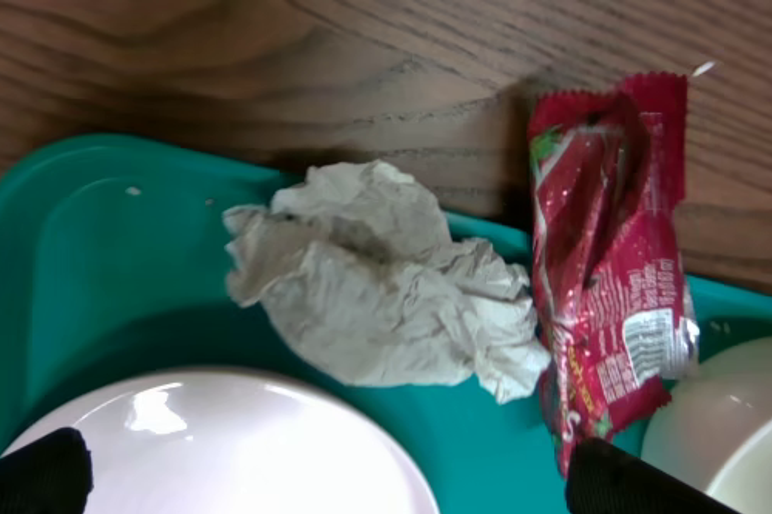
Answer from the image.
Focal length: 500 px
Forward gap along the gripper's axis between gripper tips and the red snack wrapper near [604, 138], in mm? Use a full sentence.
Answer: Projected onto the approach axis, the distance from the fingertips to the red snack wrapper near [604, 138] comes to 75 mm.
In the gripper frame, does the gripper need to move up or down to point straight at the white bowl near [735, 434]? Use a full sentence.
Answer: In the gripper's own frame, pointing straight at the white bowl near [735, 434] requires the gripper to move down.
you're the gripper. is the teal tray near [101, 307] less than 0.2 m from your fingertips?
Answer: Yes.
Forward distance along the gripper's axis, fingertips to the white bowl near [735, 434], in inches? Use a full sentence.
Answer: To be level with the white bowl near [735, 434], the gripper must still advance 2.4 in.
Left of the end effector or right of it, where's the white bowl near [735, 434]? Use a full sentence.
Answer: The lateral correction needed for the white bowl near [735, 434] is to the right.
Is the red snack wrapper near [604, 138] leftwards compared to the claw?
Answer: No.
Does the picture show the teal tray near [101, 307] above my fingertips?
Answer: Yes.
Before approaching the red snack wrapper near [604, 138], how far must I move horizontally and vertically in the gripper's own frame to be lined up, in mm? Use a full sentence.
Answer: Aligning the claw with the red snack wrapper near [604, 138] in the gripper frame takes 79 mm to the right and 46 mm up.
